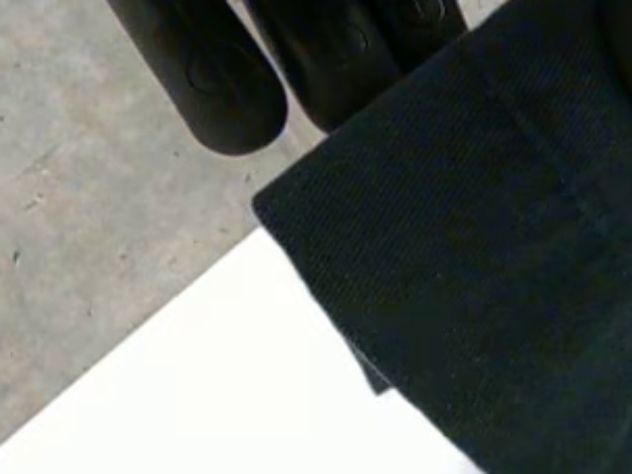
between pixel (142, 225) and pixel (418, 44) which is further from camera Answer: Pixel (142, 225).
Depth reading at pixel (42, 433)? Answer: Maybe 59.9 centimetres.
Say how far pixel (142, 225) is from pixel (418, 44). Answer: Approximately 51.8 centimetres.
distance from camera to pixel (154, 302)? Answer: It's roughly 64.6 centimetres from the lens.
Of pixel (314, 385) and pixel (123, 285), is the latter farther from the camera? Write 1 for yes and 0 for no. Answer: 1
